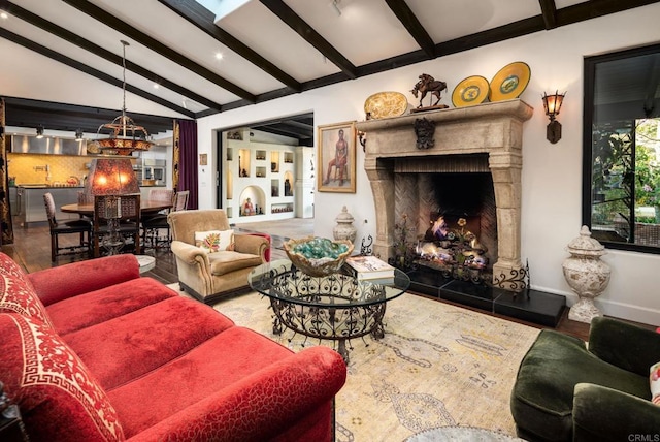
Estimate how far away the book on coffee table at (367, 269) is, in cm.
261.1
